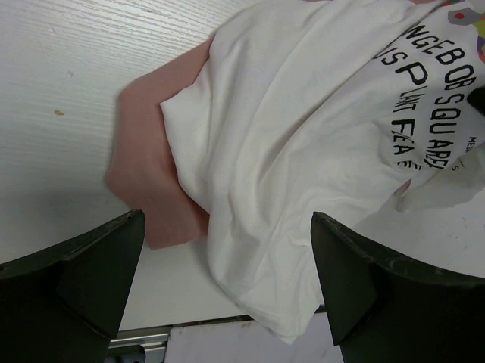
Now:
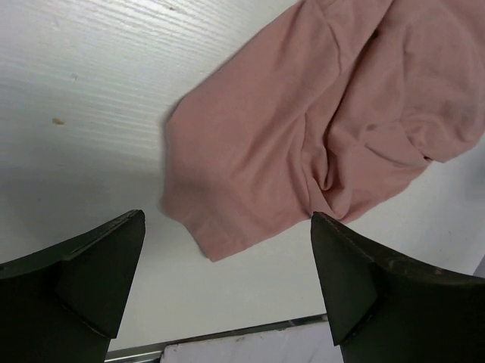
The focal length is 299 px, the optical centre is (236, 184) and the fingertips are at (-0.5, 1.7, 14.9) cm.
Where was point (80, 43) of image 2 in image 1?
[73, 45]
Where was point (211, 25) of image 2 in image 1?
[186, 23]
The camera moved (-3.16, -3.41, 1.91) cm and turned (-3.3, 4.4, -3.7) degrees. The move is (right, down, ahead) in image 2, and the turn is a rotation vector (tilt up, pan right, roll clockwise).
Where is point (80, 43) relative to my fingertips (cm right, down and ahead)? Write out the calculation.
Same point in image 1: (73, 45)
Lens distortion: small
With the camera's turn undone = (73, 45) rotated by (3.3, -4.4, 3.7) degrees = (47, 4)
Disparity in y = 4 - 43 = -39 px
Pixels from centre = 4 - 184 = -180 px
Depth = (focal length · move down - pixels from centre · move ahead) / disparity = (299 · (-3.41) - (-180) · 1.91) / (-39) = (-1019.59 - (-343.8)) / (-39) = -675.79 / (-39) = 17.3 cm
Right of the camera ≈ -9.2 cm
Down from the camera ≈ -8.3 cm
Offset = (right, down, depth) - fingertips = (-9.2, -8.3, 17.3) - (-0.5, 1.7, 14.9) = (-8.7, -10.0, 2.4) cm
Is that point where the fingertips would close? no
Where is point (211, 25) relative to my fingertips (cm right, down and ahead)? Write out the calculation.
Same point in image 1: (186, 23)
Lens distortion: small
With the camera's turn undone = (186, 23) rotated by (3.3, -4.4, 3.7) degrees = (172, -6)
Disparity in x = 172 - 211 = -39 px
Pixels from centre = 172 - 236 = -64 px
Depth = (focal length · move right - pixels from centre · move ahead) / disparity = (299 · (-3.16) - (-64) · 1.91) / (-39) = (-944.84 - (-122.24)) / (-39) = -822.6 / (-39) = 21.1 cm
Right of the camera ≈ -1.8 cm
Down from the camera ≈ -11.4 cm
Offset = (right, down, depth) - fingertips = (-1.8, -11.4, 21.1) - (-0.5, 1.7, 14.9) = (-1.3, -13.1, 6.2) cm
Is that point where the fingertips would close? no
